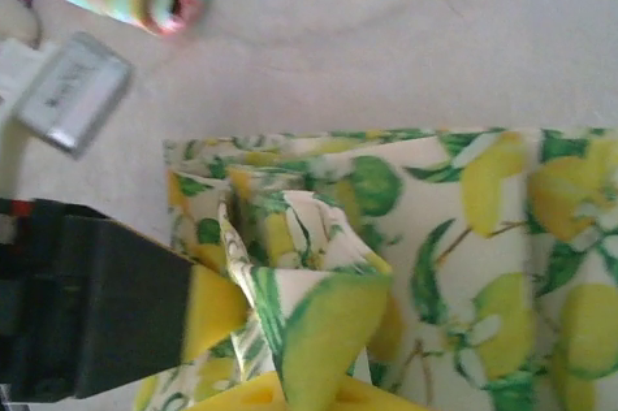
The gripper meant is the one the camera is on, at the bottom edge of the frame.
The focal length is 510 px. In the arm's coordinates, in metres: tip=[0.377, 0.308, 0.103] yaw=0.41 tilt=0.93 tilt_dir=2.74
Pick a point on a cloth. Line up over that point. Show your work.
Cloth: at (550, 255)
Where the gripper would land: (451, 363)
Gap right in the picture ≈ 0.022 m
Gap up in the picture ≈ 0.028 m
Picture right, in the arm's axes = (cos(yaw), sin(yaw)) = (cos(0.41), sin(0.41)) = (0.917, 0.399)
Picture up, in the arm's axes = (-sin(yaw), cos(yaw)) = (-0.399, 0.917)
Move = gap right × picture right + gap up × picture up = 0.022 × (0.917, 0.399) + 0.028 × (-0.399, 0.917) = (0.009, 0.034) m
Goal = tip + move = (0.377, 0.308) + (0.009, 0.034) = (0.386, 0.342) m
Distance to move = √(0.009² + 0.034²) = 0.035 m
Lined up to begin with (within 0.02 m)? 0.035 ≥ 0.02, so no
